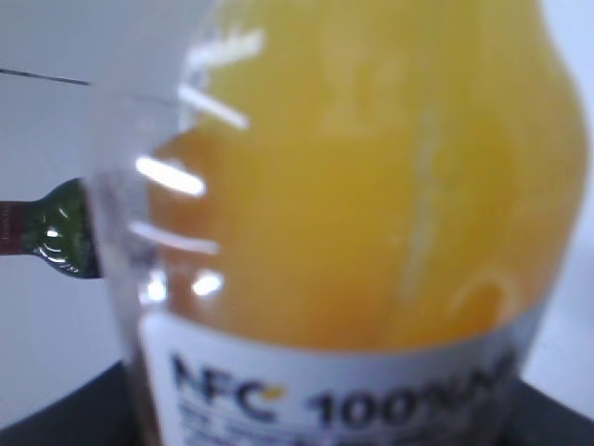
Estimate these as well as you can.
Tell me which of pixel (587, 320) and pixel (13, 287) sits nearer to the lens.
pixel (587, 320)
nearer the camera? pixel (7, 120) or pixel (591, 334)
pixel (591, 334)
what depth is pixel (3, 373) at
Report lengths in cm.
42.5
What is the depth value of pixel (108, 34)? Report lengths in cm.
39.3
How far from pixel (13, 287) is pixel (108, 34)? Report lengths in cm.
23.8
Pixel (587, 320) to pixel (57, 352), how far? Report lengths in cm.
45.2
Is pixel (57, 352) less than 20 centimeters away from where the picture was taken?
No
